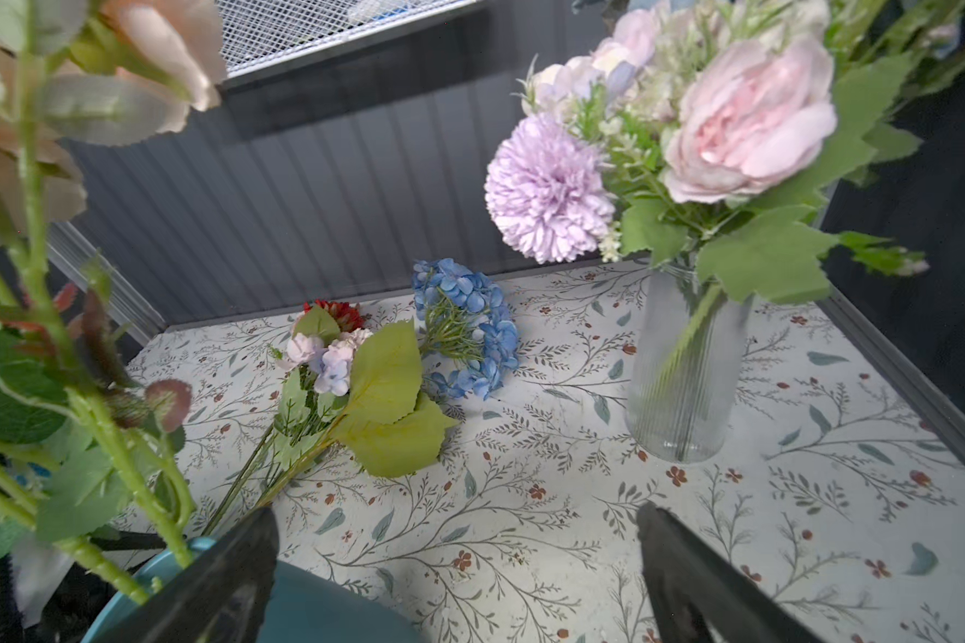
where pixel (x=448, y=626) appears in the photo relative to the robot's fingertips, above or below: Below
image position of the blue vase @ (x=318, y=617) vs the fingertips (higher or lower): Lower
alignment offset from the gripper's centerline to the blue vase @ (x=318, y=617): Left by 7.2 centimetres / down by 12.7 centimetres
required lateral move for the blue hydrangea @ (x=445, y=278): Left
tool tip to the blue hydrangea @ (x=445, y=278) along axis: 33.0 centimetres
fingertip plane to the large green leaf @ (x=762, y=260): 8.7 centimetres
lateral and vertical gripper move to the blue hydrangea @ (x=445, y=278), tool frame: Left by 1.3 centimetres / down by 6.2 centimetres
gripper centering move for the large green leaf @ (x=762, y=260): Right by 13.0 centimetres / up by 3.8 centimetres
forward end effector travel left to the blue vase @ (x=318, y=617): 4.4 centimetres
